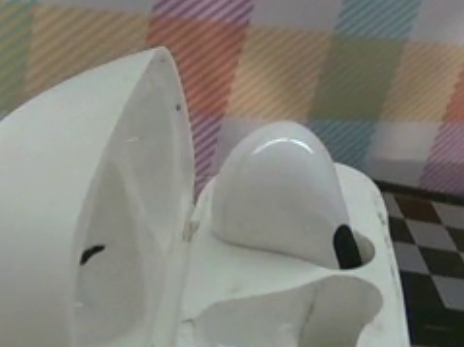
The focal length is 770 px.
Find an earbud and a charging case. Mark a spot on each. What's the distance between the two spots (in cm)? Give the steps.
Earbud: pixel (280, 200), depth ≈ 7.3 cm
Charging case: pixel (94, 301), depth ≈ 6.3 cm
Difference across the image ≈ 1.7 cm
Depth difference = 7.3 − 6.3 = 1.0 cm
Total distance = √(difference across the image² + depth difference²) = √(1.7² + 1.0²) = 2.0 cm
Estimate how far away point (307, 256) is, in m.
0.072
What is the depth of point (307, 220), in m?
0.073
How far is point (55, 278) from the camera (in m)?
0.052
